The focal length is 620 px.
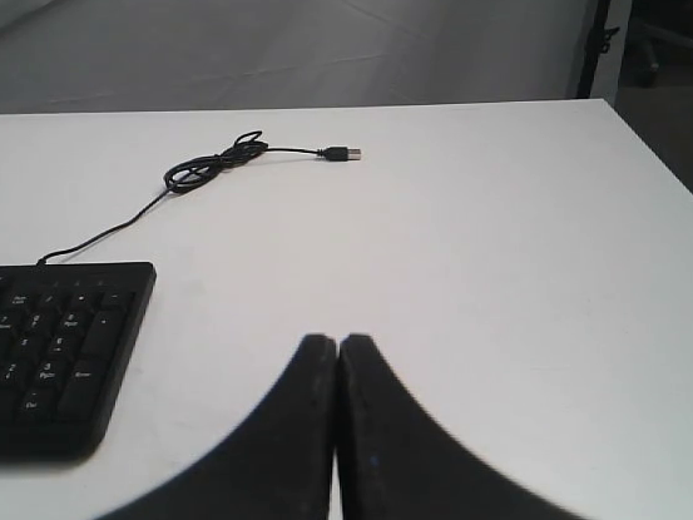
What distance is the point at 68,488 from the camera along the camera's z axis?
29.1cm

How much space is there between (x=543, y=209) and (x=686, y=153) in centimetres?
201.4

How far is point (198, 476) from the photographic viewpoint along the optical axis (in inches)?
2.69

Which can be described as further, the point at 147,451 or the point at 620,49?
the point at 620,49

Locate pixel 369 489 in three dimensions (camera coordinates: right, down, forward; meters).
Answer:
(0.002, 0.024, 0.066)

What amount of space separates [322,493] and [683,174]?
2.311m

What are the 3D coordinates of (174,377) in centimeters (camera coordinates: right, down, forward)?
(-9.6, 6.6, 34.7)

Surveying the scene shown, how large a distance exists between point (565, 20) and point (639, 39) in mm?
1972

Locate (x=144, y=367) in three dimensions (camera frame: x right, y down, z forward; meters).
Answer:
(-0.115, 0.061, 0.353)

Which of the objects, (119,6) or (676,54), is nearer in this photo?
(119,6)

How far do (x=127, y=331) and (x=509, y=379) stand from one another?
0.710 feet

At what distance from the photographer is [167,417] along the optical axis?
324 millimetres

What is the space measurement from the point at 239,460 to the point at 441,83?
1.112m

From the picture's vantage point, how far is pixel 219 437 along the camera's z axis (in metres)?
0.314

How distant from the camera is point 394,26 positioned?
105.5 centimetres

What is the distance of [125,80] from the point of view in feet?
3.573

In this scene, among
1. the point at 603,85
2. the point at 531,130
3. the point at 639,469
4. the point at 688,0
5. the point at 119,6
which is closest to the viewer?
the point at 639,469

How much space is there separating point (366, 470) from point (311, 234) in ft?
1.305

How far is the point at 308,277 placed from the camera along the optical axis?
42.2 centimetres

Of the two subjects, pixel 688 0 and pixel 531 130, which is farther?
pixel 688 0

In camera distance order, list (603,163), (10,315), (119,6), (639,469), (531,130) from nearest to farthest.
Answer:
(639,469) < (10,315) < (603,163) < (531,130) < (119,6)

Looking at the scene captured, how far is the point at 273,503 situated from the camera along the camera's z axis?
61 mm

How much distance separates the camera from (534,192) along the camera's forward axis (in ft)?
1.695
